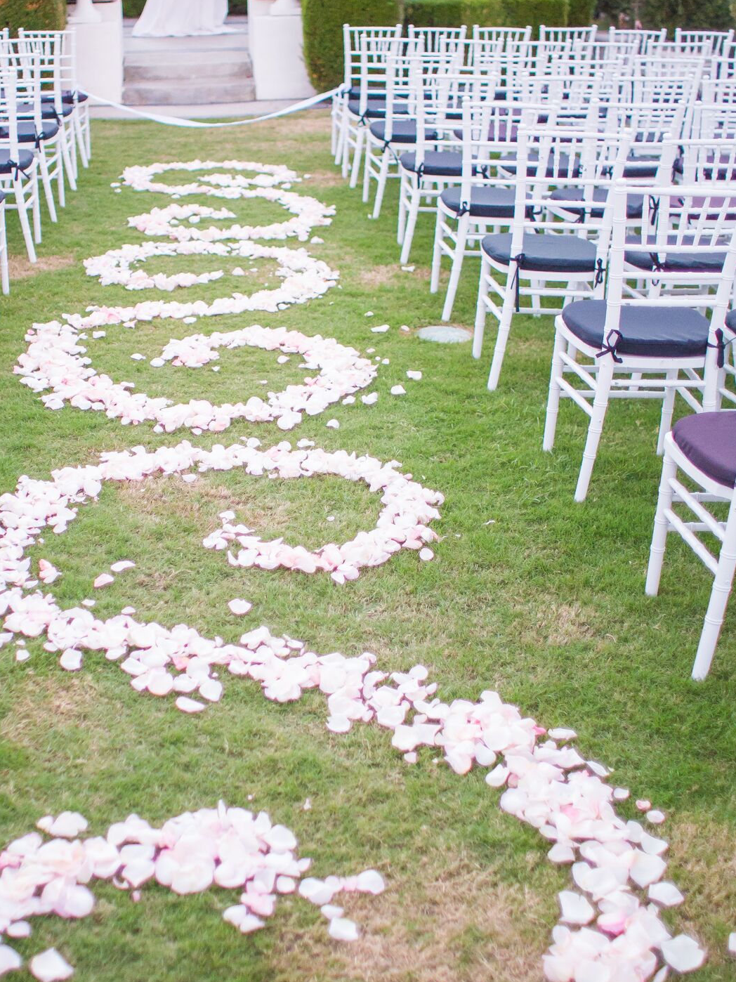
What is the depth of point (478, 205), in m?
5.520
